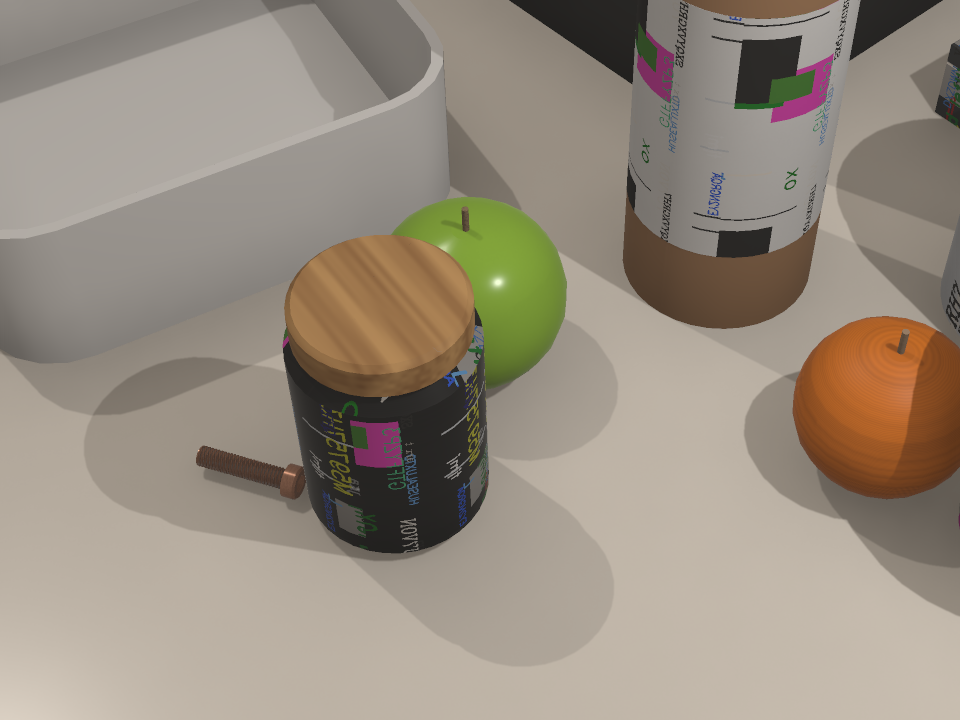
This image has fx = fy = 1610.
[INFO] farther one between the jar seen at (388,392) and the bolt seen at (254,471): the bolt
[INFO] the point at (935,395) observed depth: 53.9 cm
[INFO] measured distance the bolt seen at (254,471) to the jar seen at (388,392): 10.3 cm
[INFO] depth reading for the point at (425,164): 65.4 cm
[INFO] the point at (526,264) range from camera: 57.6 cm
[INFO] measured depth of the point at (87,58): 74.9 cm
